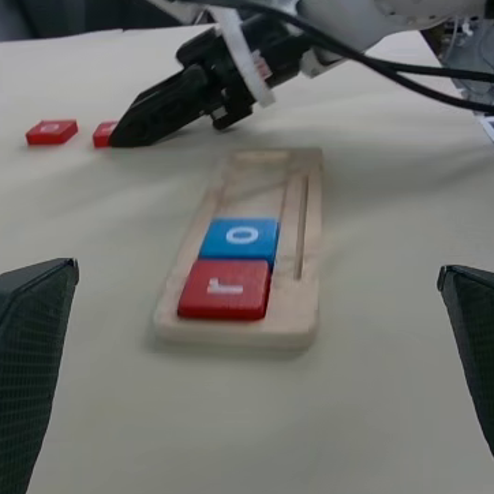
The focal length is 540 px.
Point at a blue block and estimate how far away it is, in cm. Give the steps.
Position in the image: (231, 238)
Endpoints: (207, 236), (276, 242)
Size in pixels = √((276 - 207)² + (242 - 236)²) = 69 px
Real size ≈ 3.1 cm
Distance from the camera = focal length · real size / size in pixels = 540 · 3.1 / 69 = 24.3 cm
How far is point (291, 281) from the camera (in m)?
0.220
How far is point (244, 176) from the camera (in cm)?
30.7
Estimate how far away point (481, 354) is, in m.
0.089
